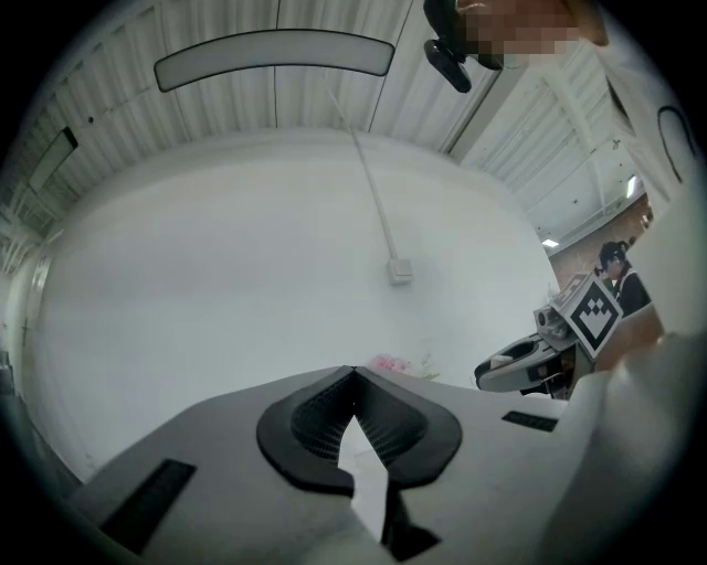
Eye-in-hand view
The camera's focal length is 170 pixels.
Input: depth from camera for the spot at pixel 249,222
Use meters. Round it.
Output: 0.59 meters.
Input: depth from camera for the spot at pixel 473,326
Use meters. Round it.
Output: 0.63 meters.
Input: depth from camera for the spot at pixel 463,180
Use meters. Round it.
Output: 1.12 meters.
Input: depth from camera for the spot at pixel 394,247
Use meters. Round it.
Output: 0.68 meters.
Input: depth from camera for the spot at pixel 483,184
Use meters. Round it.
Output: 1.23 meters.
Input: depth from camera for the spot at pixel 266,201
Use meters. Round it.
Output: 0.65 meters.
